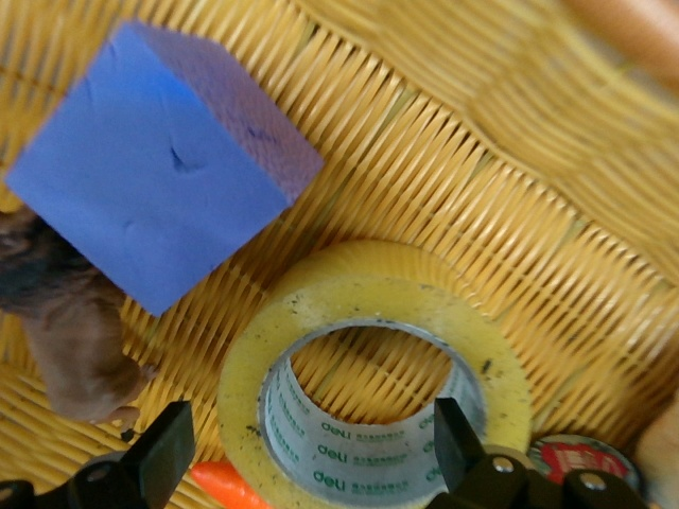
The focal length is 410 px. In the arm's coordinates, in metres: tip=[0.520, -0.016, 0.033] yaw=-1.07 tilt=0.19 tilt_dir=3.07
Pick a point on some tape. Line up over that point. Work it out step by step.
Tape: at (302, 458)
Where the gripper would land: (325, 364)
Gap right in the picture ~ -0.006 m
Gap up in the picture ~ -0.025 m
Picture right, in the arm's axes = (cos(yaw), sin(yaw)) = (cos(-1.07), sin(-1.07)) = (0.480, -0.877)
Picture up, in the arm's axes = (-sin(yaw), cos(yaw)) = (0.877, 0.480)
Move = gap right * picture right + gap up * picture up = -0.006 * (0.480, -0.877) + (-0.025) * (0.877, 0.480) = (-0.025, -0.007) m
New position = tip + move = (0.520, -0.016) + (-0.025, -0.007) = (0.495, -0.023) m
Length of the move = sqrt((-0.025)**2 + (-0.007)**2) = 0.026 m
Lined up to begin with (within 0.02 m)? 0.026 >= 0.02, so no
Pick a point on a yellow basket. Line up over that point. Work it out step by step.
Yellow basket: at (489, 138)
Where the gripper would land: (325, 364)
Gap right in the picture ~ 0.065 m
Gap up in the picture ~ 0.102 m
Picture right, in the arm's axes = (cos(yaw), sin(yaw)) = (cos(-1.07), sin(-1.07)) = (0.480, -0.877)
Picture up, in the arm's axes = (-sin(yaw), cos(yaw)) = (0.877, 0.480)
Move = gap right * picture right + gap up * picture up = 0.065 * (0.480, -0.877) + 0.102 * (0.877, 0.480) = (0.121, -0.008) m
New position = tip + move = (0.520, -0.016) + (0.121, -0.008) = (0.641, -0.024) m
Length of the move = sqrt(0.121**2 + (-0.008)**2) = 0.121 m
Lined up to begin with (within 0.02 m)? 0.121 >= 0.02, so no
